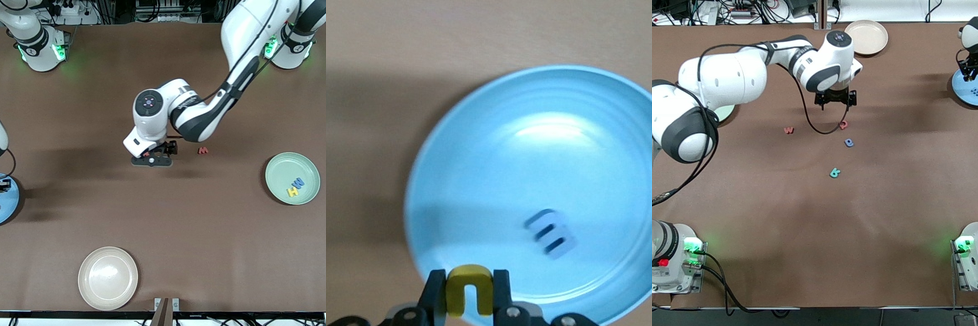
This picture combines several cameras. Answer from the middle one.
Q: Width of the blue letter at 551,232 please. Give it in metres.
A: approx. 0.026 metres
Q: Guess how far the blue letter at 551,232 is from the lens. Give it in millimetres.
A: approx. 235 millimetres
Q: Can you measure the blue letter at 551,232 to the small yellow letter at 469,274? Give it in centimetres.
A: approx. 10.4 centimetres
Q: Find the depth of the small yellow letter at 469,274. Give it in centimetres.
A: approx. 14.6 centimetres
